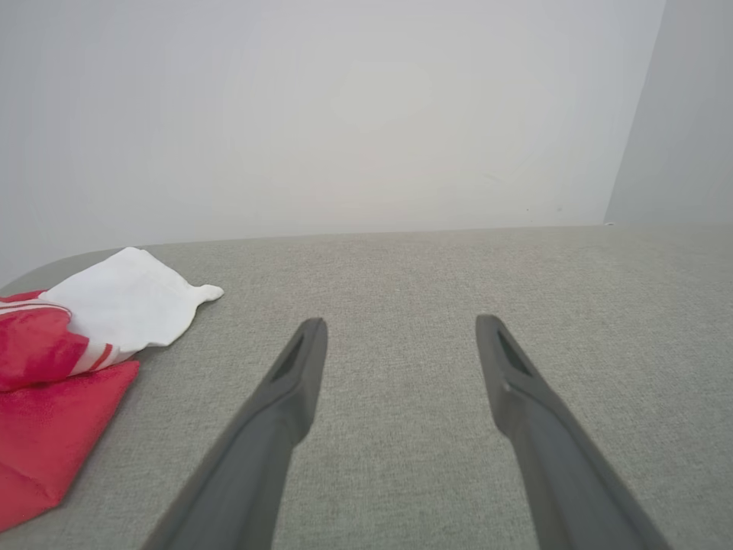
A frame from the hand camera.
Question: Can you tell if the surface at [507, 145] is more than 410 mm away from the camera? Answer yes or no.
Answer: yes

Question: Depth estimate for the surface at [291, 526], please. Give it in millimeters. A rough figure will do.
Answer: 190

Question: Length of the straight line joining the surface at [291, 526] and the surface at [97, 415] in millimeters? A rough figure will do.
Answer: 137

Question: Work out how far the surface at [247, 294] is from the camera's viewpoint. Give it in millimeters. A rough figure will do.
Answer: 358

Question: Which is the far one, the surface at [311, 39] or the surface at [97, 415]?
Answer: surface at [311, 39]

